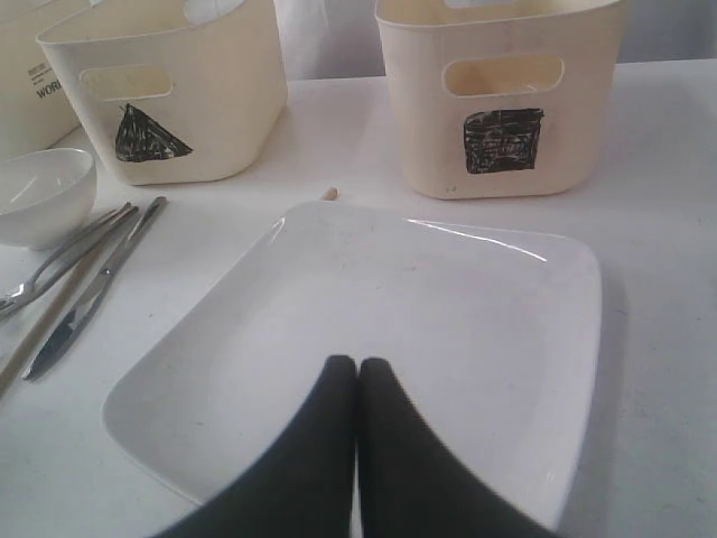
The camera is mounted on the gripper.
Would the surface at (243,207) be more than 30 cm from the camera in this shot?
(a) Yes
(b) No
a
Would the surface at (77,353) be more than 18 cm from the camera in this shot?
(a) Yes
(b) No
a
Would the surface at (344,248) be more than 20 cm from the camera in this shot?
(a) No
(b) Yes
b
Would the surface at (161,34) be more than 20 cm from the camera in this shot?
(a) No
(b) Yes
b
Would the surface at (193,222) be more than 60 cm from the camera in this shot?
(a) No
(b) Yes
a
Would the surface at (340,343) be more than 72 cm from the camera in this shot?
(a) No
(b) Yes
a
